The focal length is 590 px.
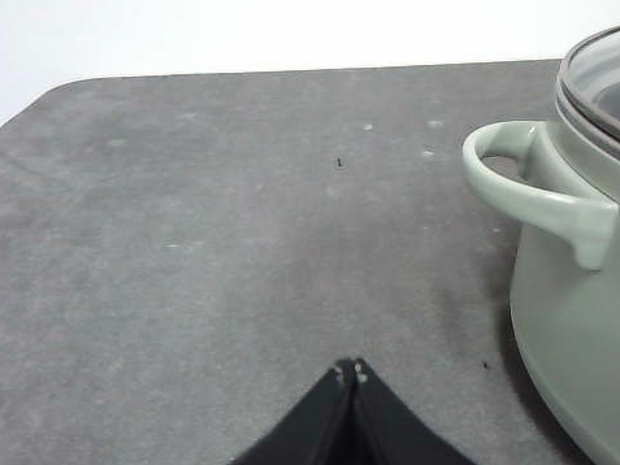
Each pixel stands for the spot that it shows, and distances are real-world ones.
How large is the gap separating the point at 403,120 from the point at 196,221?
0.254m

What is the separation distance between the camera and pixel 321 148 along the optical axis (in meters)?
0.547

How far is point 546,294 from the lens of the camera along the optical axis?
8.86 inches

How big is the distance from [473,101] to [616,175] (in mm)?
469

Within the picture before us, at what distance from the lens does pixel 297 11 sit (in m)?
0.738

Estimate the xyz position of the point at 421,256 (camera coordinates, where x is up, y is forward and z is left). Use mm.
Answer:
(-16, 381, -73)

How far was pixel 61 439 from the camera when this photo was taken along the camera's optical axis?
0.911 ft

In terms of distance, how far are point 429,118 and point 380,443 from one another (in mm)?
535

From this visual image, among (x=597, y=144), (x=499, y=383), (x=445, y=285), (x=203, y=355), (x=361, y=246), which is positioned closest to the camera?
(x=597, y=144)

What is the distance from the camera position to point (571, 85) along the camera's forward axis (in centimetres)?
21.4

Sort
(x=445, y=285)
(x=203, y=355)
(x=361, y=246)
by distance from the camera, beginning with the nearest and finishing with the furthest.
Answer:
(x=203, y=355)
(x=445, y=285)
(x=361, y=246)

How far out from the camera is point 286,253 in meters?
0.397

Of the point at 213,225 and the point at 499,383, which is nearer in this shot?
the point at 499,383

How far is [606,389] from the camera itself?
0.197 metres

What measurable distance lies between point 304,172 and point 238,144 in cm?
9.3

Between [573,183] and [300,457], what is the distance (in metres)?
0.148

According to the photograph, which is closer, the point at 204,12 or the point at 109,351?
the point at 109,351

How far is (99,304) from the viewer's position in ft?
1.199

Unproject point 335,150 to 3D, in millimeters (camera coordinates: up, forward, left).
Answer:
(75, 541, -24)

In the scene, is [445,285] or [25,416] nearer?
[25,416]

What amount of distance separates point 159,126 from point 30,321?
311 mm

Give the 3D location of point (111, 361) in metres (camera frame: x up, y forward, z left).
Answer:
(-0.069, 0.320, 0.105)

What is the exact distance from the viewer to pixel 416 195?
45.4 centimetres
